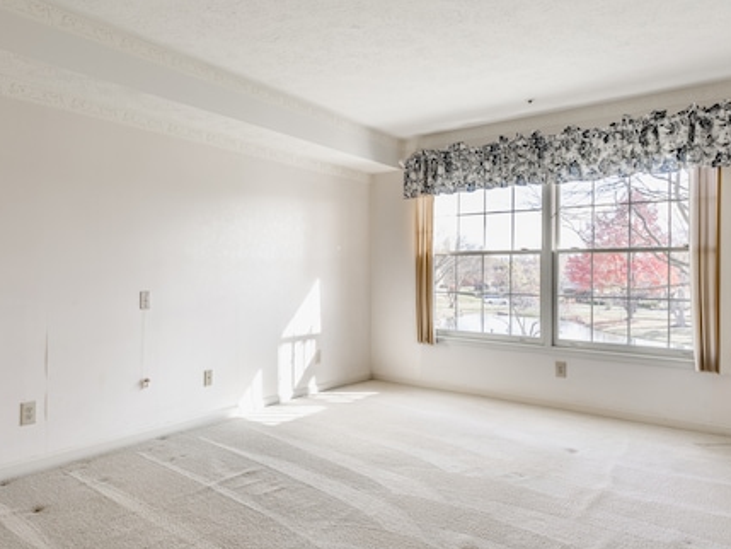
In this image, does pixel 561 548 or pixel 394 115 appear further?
pixel 394 115

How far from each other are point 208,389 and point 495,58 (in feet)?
10.1

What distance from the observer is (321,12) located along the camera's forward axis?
276 centimetres

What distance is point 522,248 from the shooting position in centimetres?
490

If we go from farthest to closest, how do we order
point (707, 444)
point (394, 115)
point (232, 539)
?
point (394, 115) > point (707, 444) > point (232, 539)

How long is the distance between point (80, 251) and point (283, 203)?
189cm

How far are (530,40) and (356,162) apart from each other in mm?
2259

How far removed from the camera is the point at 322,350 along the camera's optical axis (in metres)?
5.22

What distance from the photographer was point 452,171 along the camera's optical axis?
16.7 ft

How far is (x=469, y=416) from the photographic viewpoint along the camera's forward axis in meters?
4.35

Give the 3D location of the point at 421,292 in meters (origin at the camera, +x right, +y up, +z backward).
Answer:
(0.53, -0.17, -5.32)

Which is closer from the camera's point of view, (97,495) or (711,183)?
(97,495)

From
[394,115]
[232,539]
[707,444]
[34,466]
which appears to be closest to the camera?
[232,539]

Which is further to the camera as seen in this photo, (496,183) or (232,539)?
(496,183)

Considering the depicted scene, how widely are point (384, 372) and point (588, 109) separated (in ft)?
10.2

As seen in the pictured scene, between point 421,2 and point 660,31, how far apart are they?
141 cm

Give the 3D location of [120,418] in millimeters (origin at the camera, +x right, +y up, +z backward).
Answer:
(-1622, -949, -3482)

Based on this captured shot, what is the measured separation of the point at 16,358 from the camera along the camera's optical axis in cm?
295

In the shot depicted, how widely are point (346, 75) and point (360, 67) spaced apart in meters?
0.17

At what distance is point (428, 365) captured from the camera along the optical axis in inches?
213

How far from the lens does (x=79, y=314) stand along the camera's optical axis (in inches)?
128

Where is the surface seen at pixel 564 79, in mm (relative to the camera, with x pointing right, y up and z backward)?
(1372, 1355, -3837)

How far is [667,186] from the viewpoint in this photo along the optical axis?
4233mm
